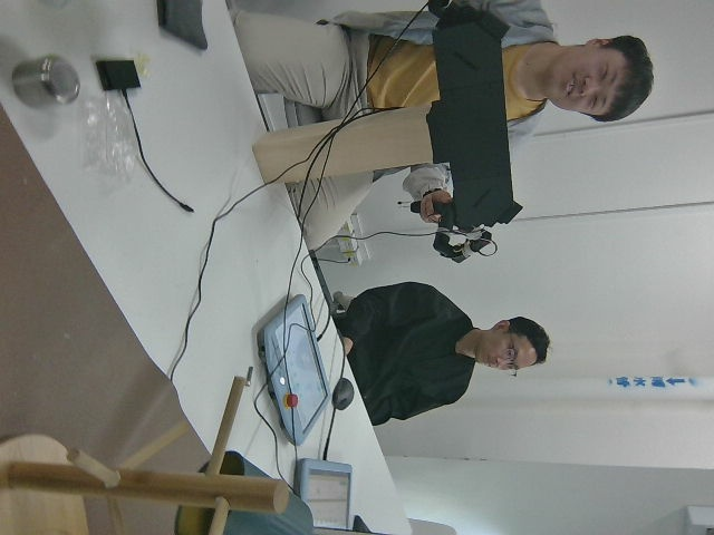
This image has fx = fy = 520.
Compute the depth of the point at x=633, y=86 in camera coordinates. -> 1.17 meters.
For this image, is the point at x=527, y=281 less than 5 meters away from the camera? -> Yes.
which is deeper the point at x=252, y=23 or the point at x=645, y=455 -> The point at x=645, y=455.
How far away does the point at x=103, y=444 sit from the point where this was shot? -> 0.60 meters.
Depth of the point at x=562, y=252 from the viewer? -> 2.57 meters.
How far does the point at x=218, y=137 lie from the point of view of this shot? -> 1.02 meters.
